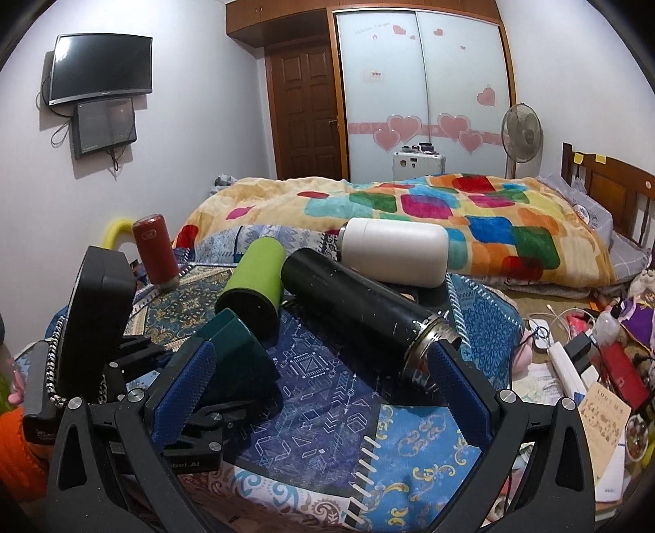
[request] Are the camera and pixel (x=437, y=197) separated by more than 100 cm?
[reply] No
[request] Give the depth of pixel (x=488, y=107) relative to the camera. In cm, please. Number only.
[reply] 139.2
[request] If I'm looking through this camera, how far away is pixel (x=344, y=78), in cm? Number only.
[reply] 163.6
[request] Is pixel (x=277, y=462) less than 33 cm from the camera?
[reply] Yes
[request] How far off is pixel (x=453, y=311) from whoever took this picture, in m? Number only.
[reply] 0.263
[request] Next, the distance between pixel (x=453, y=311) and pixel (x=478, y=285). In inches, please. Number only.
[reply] 5.3
